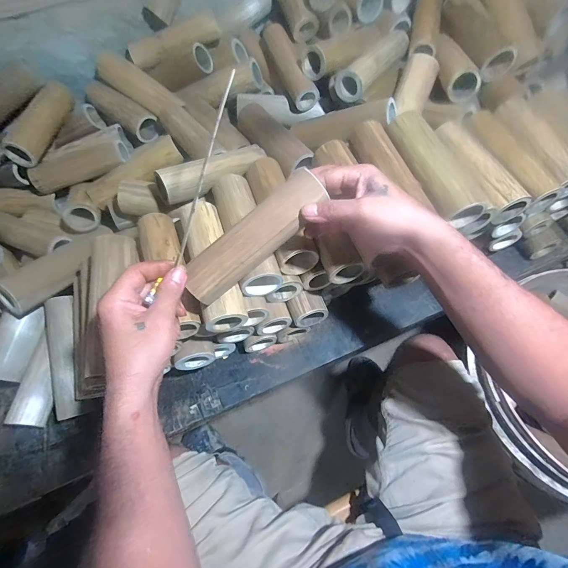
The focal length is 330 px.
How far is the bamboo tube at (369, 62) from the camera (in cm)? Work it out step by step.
Endpoints: (335, 95), (408, 38)
Real size ≈ 16.5 cm
Apparent size = √((408 - 335)² + (95 - 38)²) = 93 px
Depth = focal length × real size / apparent size = 330 × 16.5 / 93 = 58.5 cm
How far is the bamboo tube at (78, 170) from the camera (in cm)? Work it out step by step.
Endpoints: (30, 183), (127, 150)
Real size ≈ 19.1 cm
Apparent size = √((127 - 30)² + (183 - 150)²) = 102 px
Depth = focal length × real size / apparent size = 330 × 19.1 / 102 = 61.8 cm
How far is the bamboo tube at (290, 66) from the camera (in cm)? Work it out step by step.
Endpoints: (265, 25), (310, 108)
Real size ≈ 17.6 cm
Apparent size = √((310 - 265)² + (108 - 25)²) = 94 px
Depth = focal length × real size / apparent size = 330 × 17.6 / 94 = 61.8 cm
